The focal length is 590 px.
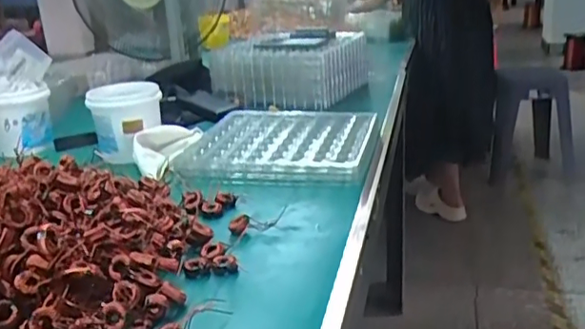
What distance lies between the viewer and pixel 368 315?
1626 millimetres

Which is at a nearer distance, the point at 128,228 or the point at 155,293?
the point at 155,293

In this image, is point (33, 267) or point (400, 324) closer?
point (33, 267)

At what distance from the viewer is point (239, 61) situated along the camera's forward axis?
1219mm

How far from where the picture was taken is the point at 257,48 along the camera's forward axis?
1.235 metres

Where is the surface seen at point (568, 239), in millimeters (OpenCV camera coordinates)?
(1034, 280, 2208)

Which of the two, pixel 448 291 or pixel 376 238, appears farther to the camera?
pixel 448 291

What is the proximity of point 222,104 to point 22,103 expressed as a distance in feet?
1.216

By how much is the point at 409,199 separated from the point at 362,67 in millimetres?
1149

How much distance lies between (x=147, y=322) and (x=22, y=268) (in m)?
0.119

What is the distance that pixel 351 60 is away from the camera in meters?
1.268

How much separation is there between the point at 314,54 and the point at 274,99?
0.127 meters

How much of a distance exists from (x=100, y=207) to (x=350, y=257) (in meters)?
0.285

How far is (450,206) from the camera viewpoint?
2.238 metres

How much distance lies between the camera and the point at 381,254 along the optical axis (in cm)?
154.8

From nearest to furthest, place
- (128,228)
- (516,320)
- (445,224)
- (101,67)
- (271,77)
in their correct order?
(128,228) < (271,77) < (101,67) < (516,320) < (445,224)

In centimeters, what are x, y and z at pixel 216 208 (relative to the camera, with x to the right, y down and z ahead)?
(-9.8, 5.8, 76.4)

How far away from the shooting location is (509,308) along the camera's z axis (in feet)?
5.820

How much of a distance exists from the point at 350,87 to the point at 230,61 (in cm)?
26.0

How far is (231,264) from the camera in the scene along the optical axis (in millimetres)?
617

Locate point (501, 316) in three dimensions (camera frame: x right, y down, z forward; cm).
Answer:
(61.4, 44.6, 173.0)

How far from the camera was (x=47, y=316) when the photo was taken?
0.476 metres

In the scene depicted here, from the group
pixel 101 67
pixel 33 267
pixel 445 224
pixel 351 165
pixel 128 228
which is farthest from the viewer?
pixel 445 224
